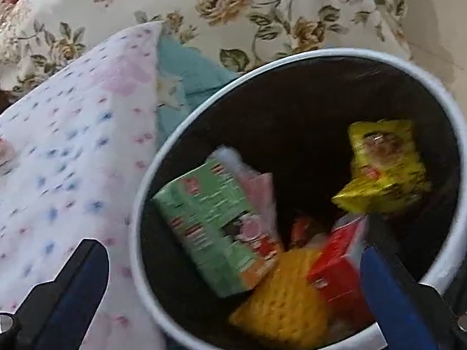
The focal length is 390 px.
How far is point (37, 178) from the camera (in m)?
0.30
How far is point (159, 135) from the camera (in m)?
0.33
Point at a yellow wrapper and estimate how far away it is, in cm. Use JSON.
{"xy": [386, 166], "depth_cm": 23.4}
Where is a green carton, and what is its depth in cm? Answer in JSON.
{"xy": [216, 231], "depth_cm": 23.9}
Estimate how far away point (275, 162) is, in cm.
30.6
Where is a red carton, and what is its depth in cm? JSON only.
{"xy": [339, 263], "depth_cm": 20.3}
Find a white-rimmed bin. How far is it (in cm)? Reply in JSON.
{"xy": [462, 136], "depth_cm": 16.3}
